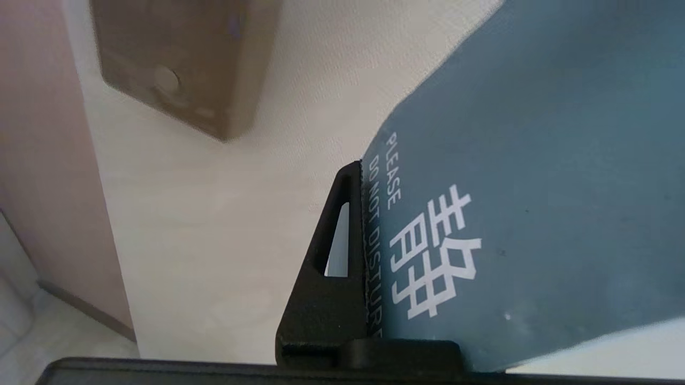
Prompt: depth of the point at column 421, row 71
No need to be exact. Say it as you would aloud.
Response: one hundred forty-nine millimetres

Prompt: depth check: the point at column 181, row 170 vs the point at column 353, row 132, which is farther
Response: the point at column 181, row 170

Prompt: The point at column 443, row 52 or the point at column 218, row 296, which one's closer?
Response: the point at column 443, row 52

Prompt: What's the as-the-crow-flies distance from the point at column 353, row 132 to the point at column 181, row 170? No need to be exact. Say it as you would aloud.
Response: one hundred forty-one millimetres

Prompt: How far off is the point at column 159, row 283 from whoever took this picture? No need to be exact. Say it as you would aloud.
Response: three hundred eighty-eight millimetres

